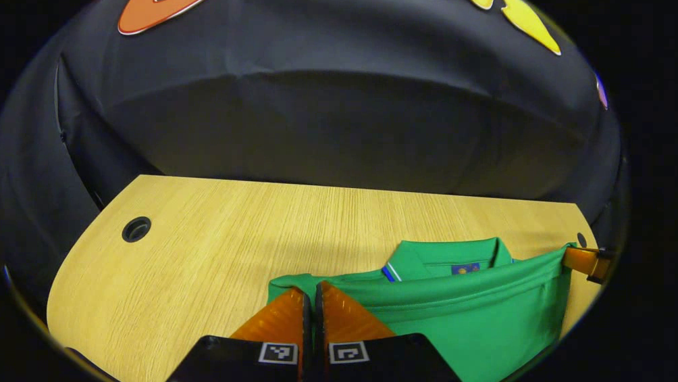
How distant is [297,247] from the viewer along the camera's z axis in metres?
0.218

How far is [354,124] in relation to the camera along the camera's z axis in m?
0.244

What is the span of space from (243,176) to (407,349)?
12.48 inches

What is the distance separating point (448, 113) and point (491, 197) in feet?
0.650

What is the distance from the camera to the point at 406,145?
0.850 feet

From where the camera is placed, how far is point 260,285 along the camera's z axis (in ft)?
0.573

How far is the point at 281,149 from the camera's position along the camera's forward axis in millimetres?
273

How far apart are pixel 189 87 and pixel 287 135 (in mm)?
160

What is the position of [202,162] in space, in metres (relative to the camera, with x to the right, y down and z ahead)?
(-0.213, -0.053, 0.288)

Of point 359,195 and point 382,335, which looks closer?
point 382,335

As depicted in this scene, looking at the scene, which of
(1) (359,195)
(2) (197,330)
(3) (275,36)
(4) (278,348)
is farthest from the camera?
(1) (359,195)

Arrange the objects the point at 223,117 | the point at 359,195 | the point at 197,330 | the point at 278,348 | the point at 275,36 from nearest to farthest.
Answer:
1. the point at 278,348
2. the point at 197,330
3. the point at 275,36
4. the point at 223,117
5. the point at 359,195

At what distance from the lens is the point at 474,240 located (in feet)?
0.767

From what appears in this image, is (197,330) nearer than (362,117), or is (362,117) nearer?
(197,330)

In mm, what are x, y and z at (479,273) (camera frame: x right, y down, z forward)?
(142, 89, 166)

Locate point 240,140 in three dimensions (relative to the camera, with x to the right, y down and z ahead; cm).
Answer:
(-13.2, -7.8, 26.3)

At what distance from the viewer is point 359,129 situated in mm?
249

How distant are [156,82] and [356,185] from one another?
352 mm

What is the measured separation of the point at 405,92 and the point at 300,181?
197mm

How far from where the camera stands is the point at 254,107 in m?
0.231

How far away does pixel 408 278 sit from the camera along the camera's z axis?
0.603 ft

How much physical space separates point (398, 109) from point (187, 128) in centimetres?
28.7

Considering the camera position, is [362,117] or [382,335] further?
[362,117]
